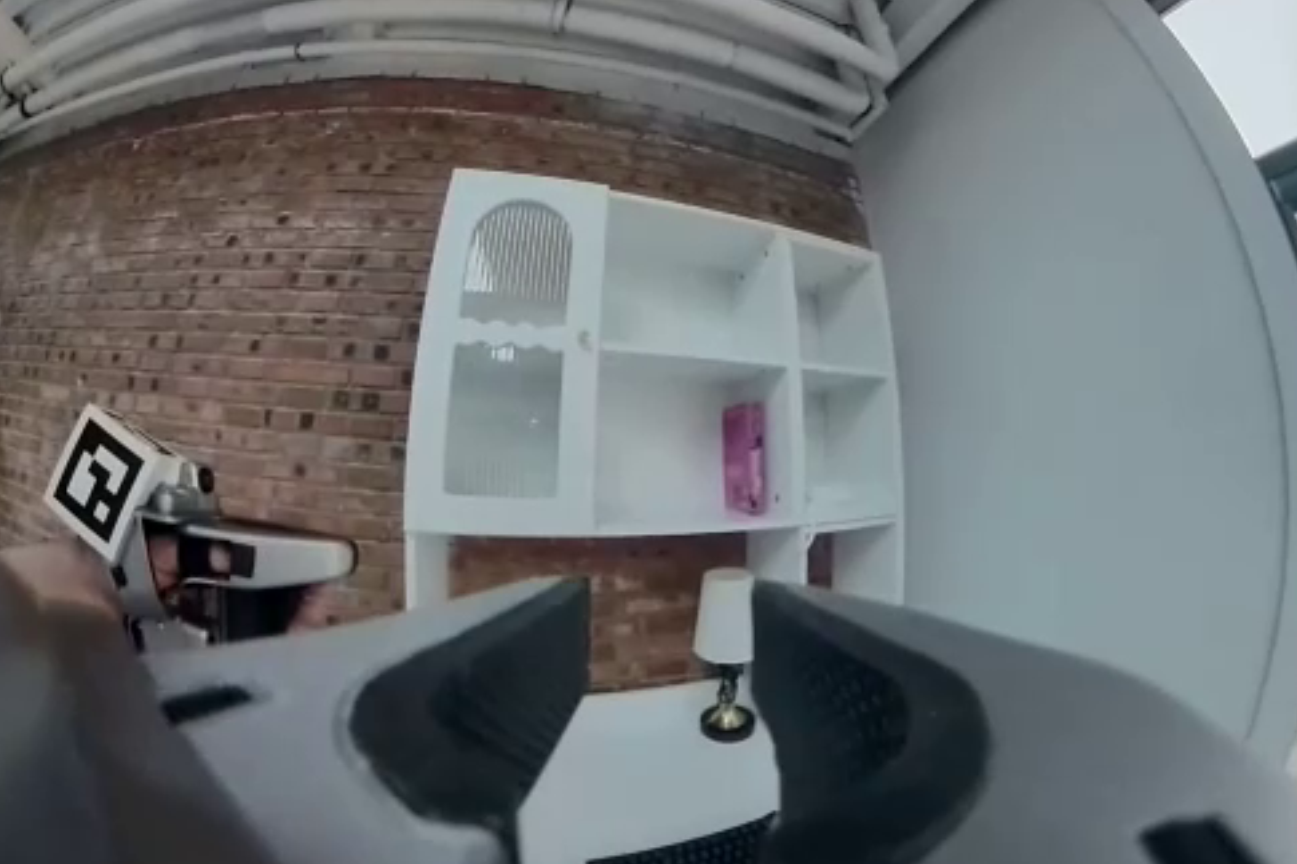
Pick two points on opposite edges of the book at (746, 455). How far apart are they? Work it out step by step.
Actual size ~ 24.1 cm
Edges: (746, 402), (746, 514)
Apparent size = 514 - 402 = 112 px
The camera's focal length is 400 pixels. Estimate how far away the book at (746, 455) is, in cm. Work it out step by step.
Distance from the camera = focal length * actual size / apparent size = 400 * 24.1 / 112 = 86.1 cm
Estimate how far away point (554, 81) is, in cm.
106.0
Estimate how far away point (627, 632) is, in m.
0.88
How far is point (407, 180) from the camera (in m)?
0.89
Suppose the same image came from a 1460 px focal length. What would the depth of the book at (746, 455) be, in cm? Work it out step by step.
Distance from the camera = focal length * actual size / apparent size = 1460 * 24.1 / 112 = 314.2 cm
